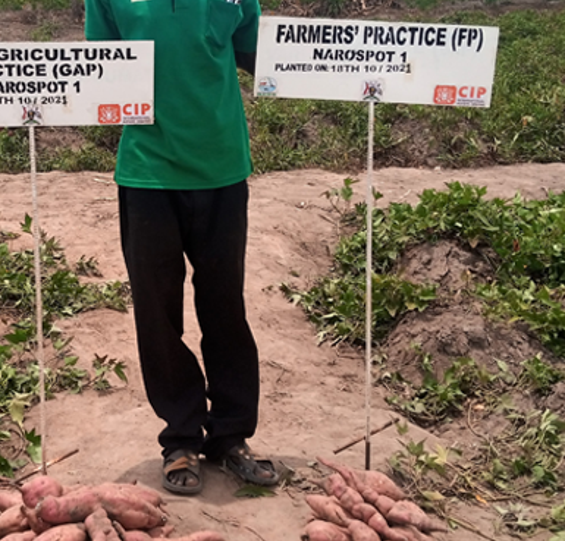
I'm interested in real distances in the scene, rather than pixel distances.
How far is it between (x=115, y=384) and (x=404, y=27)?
2214mm

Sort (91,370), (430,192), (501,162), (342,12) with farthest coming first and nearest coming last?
1. (342,12)
2. (501,162)
3. (430,192)
4. (91,370)

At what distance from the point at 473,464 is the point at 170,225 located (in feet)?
5.74

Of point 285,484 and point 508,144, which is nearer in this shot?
point 285,484

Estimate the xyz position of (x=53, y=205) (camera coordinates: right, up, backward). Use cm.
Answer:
(-180, 51, -727)

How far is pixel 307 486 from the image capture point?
11.9 feet

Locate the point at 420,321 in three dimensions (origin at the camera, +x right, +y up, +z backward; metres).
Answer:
(0.76, -0.29, -5.31)

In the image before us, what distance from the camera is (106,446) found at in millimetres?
3907

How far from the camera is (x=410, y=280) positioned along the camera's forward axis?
5.81 meters

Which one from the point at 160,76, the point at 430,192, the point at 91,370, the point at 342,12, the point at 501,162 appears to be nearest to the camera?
the point at 160,76

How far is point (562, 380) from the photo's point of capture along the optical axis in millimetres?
4662

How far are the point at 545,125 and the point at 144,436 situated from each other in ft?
23.0

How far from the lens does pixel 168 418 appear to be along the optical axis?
11.6 ft

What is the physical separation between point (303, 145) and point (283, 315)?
4.22 meters

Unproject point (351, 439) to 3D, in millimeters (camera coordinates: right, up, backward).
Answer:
(298, -736, -4118)

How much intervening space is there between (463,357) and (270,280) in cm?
155

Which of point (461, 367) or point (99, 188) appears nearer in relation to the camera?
point (461, 367)

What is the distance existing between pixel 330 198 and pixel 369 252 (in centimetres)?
363

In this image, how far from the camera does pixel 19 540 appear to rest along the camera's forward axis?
296 cm

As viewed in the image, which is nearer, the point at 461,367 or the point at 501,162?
the point at 461,367

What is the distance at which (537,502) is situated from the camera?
386 centimetres

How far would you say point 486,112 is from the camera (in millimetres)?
10148

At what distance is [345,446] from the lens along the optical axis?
3.96 m
